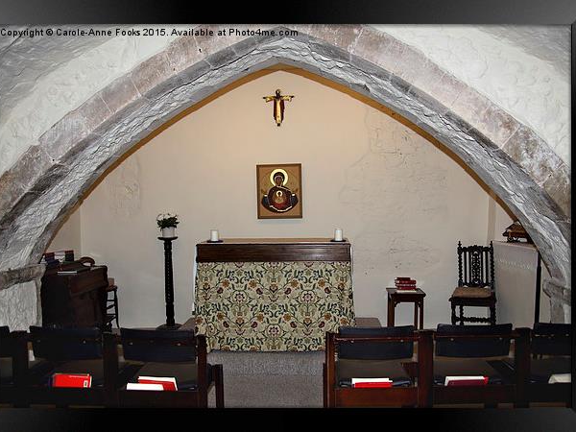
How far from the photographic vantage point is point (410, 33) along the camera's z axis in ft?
7.51

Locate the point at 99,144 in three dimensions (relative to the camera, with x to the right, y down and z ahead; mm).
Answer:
(-995, -377, 2582)

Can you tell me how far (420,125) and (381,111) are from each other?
2.74 m

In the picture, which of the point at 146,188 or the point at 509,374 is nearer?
the point at 509,374

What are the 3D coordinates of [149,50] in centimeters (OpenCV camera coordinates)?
(-67, -80, 235)

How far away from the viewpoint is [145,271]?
5687 mm

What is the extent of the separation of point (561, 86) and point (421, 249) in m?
3.27

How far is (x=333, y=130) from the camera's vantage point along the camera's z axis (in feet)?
17.9

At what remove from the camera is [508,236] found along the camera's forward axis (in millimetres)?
4826

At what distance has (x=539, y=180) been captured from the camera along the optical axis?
2.33 metres

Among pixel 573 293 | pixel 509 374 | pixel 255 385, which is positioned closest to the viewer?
pixel 573 293

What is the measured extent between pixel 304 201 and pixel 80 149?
3.29m

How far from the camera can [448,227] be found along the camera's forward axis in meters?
5.40

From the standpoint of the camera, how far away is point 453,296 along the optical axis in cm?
488

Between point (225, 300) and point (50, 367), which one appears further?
point (225, 300)

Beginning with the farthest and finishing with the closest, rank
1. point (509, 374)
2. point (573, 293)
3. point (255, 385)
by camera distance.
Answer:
point (255, 385) → point (509, 374) → point (573, 293)

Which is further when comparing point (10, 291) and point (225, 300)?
point (225, 300)

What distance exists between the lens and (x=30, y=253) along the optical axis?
2.94 meters

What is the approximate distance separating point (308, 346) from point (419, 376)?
1.82m

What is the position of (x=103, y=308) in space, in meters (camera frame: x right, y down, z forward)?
(-1.90, 0.95, 5.04)

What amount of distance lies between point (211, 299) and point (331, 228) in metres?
1.81

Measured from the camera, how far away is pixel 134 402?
2450 mm

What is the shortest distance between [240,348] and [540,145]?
2874 millimetres
